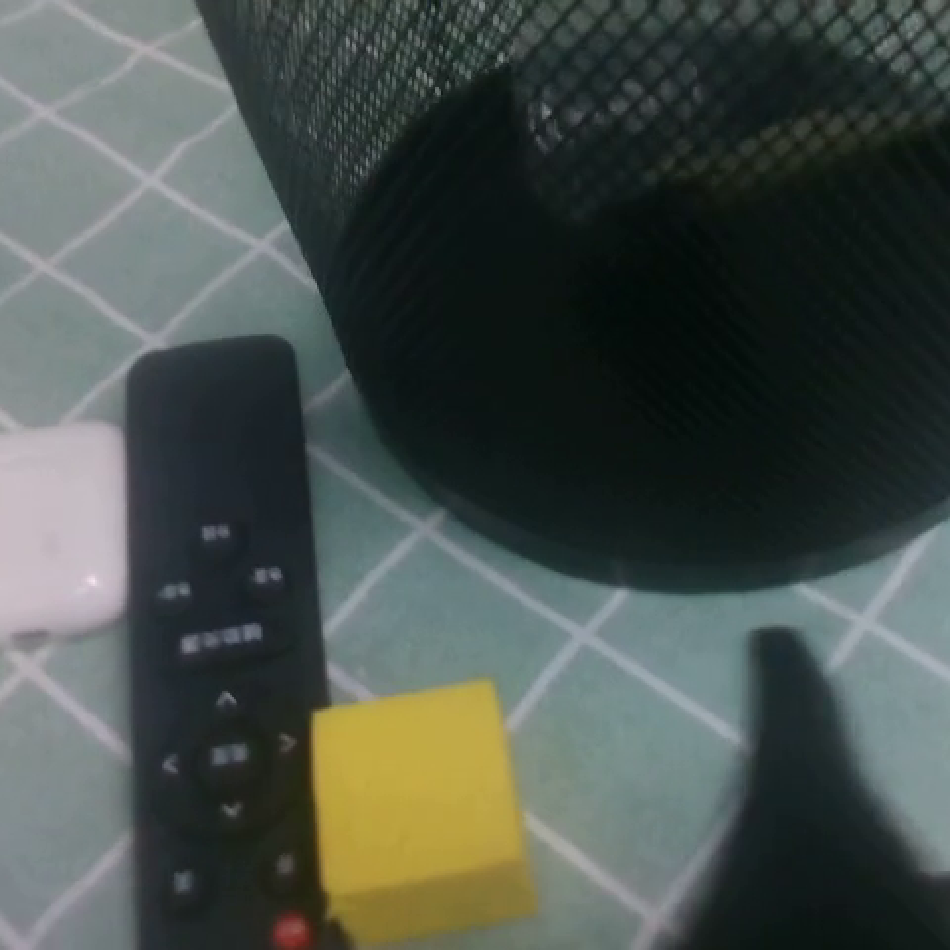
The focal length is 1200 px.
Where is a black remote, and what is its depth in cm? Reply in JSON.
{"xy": [230, 687], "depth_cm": 25.6}
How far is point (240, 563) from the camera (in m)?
0.270
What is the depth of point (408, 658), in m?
0.277
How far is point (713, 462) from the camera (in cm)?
23.5
